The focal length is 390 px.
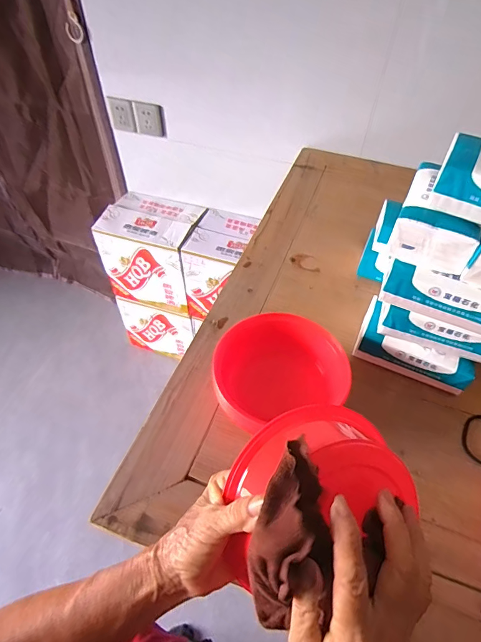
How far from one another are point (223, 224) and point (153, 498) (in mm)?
947

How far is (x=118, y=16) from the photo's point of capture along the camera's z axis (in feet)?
3.338

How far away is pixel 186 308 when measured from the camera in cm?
136.4

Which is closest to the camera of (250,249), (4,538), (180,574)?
(180,574)

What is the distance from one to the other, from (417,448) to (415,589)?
27.8cm

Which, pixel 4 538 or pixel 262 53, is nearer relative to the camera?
pixel 262 53

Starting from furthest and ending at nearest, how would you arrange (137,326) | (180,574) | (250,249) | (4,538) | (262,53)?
(137,326), (4,538), (262,53), (250,249), (180,574)

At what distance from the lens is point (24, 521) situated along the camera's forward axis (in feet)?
4.005

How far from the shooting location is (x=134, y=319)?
60.21 inches

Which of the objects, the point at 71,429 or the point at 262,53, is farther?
the point at 71,429

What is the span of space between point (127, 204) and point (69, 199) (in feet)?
1.239

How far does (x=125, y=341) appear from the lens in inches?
67.45

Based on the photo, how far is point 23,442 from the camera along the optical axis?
1381 mm

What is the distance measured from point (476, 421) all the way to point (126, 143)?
1234 millimetres

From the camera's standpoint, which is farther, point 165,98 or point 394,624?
point 165,98

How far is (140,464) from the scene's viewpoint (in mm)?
479

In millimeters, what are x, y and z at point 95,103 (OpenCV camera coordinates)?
(-439, -659, 1184)

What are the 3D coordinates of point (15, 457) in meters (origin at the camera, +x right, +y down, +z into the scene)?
(-0.776, 0.471, 1.344)

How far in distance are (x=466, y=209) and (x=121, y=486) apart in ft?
1.649

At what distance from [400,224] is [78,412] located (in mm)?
1361

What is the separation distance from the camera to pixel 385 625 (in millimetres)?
239

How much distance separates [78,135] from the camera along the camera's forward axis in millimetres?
1309

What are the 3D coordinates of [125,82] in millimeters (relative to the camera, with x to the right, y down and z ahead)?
(-325, -675, 1104)
